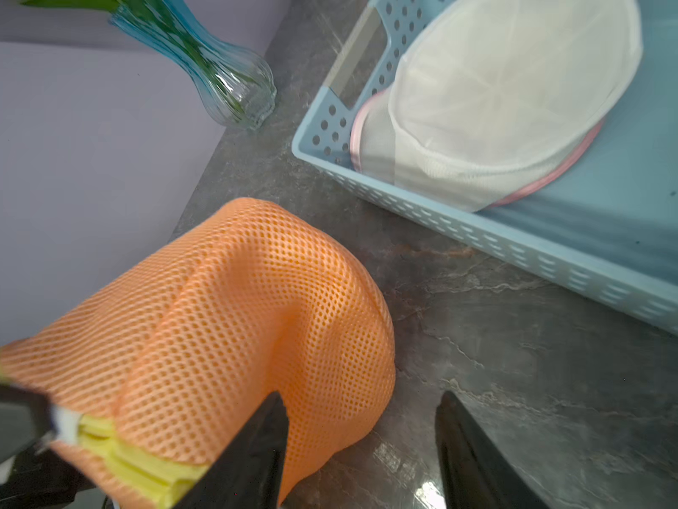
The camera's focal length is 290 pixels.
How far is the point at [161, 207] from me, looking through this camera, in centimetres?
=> 56.1 centimeters
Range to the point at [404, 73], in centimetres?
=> 23.4 centimeters
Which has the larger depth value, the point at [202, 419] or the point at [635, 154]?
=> The point at [635, 154]
